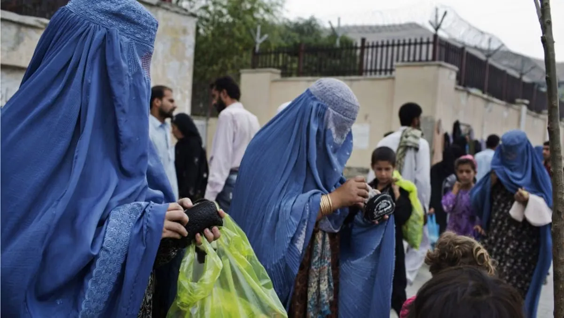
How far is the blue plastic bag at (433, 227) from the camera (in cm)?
779.3
